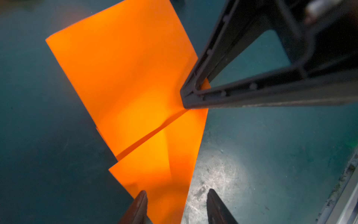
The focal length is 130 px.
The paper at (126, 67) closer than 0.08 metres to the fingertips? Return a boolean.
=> false
